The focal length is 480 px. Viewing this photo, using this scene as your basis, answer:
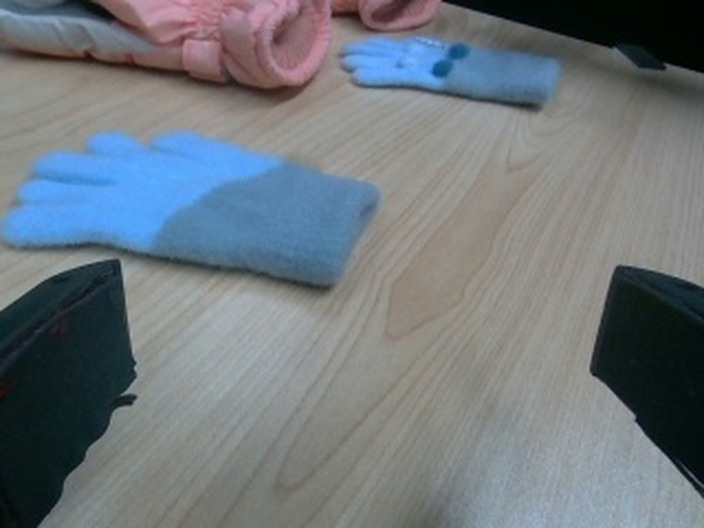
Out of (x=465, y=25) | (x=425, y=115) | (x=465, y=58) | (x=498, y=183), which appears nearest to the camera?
(x=498, y=183)

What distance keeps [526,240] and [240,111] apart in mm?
157

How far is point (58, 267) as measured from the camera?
15.7 centimetres

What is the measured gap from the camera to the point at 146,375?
0.133 meters

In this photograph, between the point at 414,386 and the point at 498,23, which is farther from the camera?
the point at 498,23

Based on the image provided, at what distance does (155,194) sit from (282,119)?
0.096 metres

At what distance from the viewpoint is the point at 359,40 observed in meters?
0.346

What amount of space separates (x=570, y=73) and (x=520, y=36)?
0.074 m

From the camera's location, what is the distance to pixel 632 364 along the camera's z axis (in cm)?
8.5

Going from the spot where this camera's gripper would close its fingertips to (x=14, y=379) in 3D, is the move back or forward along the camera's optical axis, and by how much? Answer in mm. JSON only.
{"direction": "back", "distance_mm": 56}

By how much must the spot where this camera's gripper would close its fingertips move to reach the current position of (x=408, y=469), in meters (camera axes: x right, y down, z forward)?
(0.013, 0.046, 0.012)

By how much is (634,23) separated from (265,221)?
1.302ft

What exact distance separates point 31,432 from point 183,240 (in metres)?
0.107

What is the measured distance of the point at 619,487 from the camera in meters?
0.131

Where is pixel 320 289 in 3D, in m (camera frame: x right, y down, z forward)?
(-0.012, 0.009, 0.167)

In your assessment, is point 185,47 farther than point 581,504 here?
Yes

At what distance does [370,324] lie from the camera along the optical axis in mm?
159

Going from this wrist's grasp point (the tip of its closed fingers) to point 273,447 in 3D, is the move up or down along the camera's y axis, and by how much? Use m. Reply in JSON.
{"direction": "down", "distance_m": 0.041}

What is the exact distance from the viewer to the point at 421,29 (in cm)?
38.3

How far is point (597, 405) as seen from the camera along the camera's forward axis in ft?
0.487

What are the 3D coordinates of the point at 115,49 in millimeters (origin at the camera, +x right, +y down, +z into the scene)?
(-132, -120, 257)

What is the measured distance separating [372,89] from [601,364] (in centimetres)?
23.7

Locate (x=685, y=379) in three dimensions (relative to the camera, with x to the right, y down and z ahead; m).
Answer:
(0.050, 0.017, 0.075)

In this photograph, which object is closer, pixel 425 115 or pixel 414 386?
pixel 414 386

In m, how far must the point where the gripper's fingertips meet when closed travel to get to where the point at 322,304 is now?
0.050

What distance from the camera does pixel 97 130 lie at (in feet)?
0.724

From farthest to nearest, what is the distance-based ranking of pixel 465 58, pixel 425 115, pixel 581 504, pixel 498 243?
pixel 465 58, pixel 425 115, pixel 498 243, pixel 581 504
